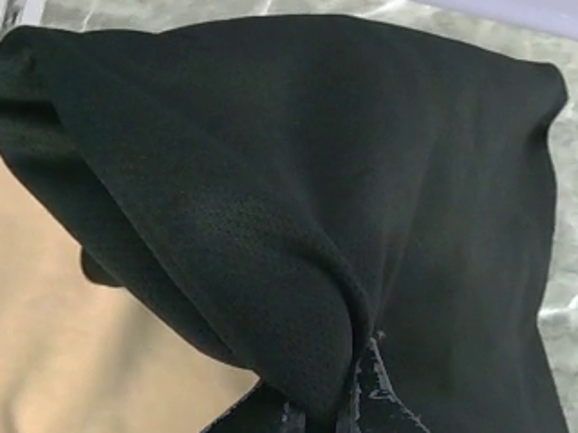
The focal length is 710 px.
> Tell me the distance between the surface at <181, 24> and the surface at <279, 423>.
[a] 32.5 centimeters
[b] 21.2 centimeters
a
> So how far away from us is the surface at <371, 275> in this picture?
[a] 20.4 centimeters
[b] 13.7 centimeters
b
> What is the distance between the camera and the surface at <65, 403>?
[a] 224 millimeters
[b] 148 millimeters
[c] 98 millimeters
a
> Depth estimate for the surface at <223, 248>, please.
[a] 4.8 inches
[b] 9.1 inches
a
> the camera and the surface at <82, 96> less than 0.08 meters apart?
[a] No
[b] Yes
a
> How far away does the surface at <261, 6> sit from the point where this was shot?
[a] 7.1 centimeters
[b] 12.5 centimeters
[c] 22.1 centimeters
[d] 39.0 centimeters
d
